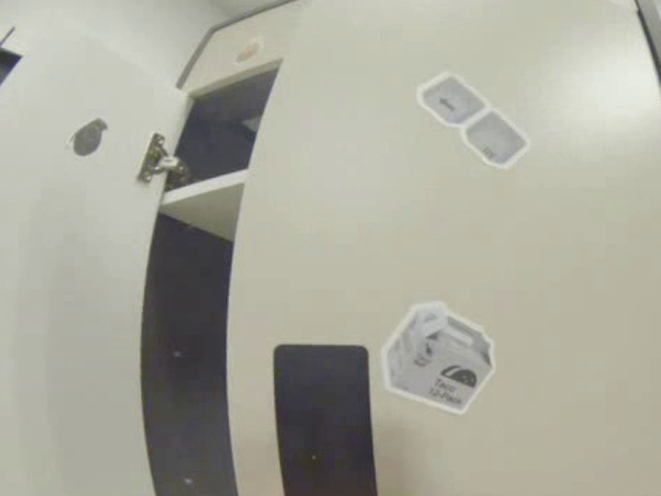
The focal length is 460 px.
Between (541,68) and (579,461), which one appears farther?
(541,68)

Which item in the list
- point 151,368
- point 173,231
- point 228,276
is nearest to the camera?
point 151,368

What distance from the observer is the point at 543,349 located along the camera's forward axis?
0.212m

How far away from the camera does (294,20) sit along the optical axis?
18.84 inches

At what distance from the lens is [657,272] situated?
20.8cm

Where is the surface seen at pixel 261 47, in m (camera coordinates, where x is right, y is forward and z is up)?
(-0.106, 0.481, 0.264)

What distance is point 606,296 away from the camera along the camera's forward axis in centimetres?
21.2

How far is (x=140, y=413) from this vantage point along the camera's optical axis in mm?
407

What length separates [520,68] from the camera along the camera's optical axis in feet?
0.905

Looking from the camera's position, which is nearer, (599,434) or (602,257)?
(599,434)

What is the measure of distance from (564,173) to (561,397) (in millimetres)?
152

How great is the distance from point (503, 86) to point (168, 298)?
0.404m

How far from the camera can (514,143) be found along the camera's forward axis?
0.256m

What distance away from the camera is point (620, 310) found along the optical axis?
0.680ft

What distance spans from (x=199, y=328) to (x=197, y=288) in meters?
0.052

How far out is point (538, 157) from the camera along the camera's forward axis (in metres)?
0.249

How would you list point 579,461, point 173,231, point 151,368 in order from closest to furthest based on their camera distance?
point 579,461
point 151,368
point 173,231

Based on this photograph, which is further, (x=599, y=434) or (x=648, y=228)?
(x=648, y=228)

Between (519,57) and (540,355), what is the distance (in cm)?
23.5

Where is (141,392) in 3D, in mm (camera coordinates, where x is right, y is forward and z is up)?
(-209, 419, -145)

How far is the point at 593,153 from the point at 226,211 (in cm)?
38.4

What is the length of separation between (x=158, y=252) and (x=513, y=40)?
1.338 feet

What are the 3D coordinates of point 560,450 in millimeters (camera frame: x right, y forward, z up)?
(115, 191, -120)
